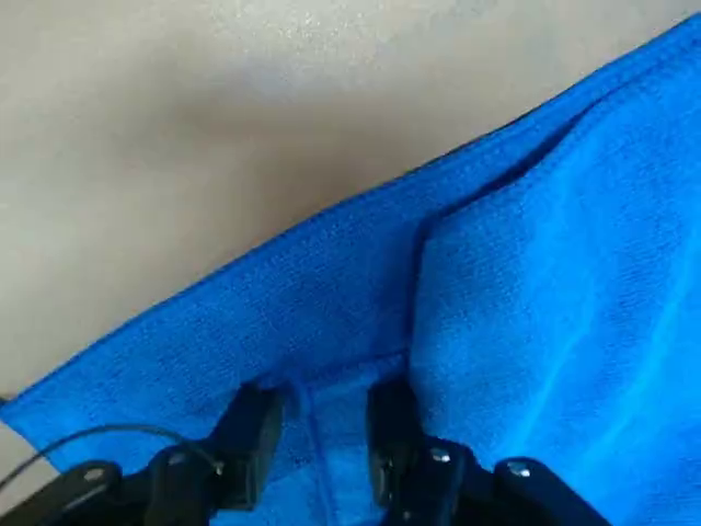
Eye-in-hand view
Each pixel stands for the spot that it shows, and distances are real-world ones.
How far would I have to move to get from the spot at pixel 659,96 to the spot at pixel 429,399 in a straight line?
12.9 centimeters
Tell me the distance from the viewpoint to the spot at pixel 73,256.
The spot at pixel 73,256 sits about 14.1 centimeters away.
Less than 20 centimeters between the lens and the spot at pixel 659,96?
yep
What's the depth of the spot at pixel 659,473 in this frame?
I'd say 20.8 centimeters.
Where along the depth axis is the spot at pixel 429,399, counting from the camera?
The camera is 15.7 centimeters from the spot at pixel 429,399.
Quick one: the spot at pixel 610,232 nearer the lens than the spot at pixel 280,87?
nope
